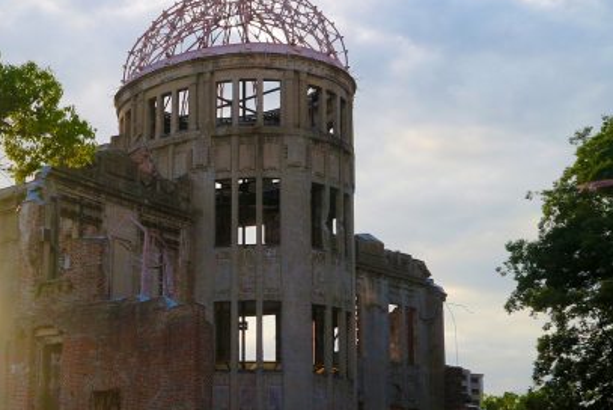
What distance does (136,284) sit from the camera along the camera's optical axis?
29.5 m

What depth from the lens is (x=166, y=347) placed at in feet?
83.1

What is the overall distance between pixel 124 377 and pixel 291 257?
7439mm

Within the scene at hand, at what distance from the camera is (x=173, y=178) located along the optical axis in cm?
3233

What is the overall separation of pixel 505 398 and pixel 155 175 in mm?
37641

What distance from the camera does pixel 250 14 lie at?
32853mm

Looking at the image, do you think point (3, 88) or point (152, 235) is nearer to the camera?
point (3, 88)

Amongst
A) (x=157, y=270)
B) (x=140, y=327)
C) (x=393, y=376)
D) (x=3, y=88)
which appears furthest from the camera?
(x=393, y=376)

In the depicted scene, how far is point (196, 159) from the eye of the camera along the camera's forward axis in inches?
1269

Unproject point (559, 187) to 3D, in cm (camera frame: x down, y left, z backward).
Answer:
(-49, -734, -3369)

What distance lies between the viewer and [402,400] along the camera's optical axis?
38290 mm

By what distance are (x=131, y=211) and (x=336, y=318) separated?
6901 millimetres

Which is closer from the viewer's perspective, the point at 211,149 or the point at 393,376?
the point at 211,149

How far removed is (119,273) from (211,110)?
6.06 metres

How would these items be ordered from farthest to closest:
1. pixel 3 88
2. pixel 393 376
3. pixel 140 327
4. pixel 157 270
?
pixel 393 376
pixel 157 270
pixel 140 327
pixel 3 88

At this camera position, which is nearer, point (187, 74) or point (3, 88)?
point (3, 88)

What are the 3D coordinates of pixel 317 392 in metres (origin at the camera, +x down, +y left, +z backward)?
(5.17, -0.29, -30.90)

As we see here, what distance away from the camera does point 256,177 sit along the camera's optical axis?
31.8 metres

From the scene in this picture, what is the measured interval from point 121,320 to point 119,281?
9.26ft

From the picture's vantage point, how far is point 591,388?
102ft

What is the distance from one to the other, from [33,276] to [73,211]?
1.94 metres

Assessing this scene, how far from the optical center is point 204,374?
2504 centimetres

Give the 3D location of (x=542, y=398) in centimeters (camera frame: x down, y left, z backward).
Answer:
(535, -649, -3158)
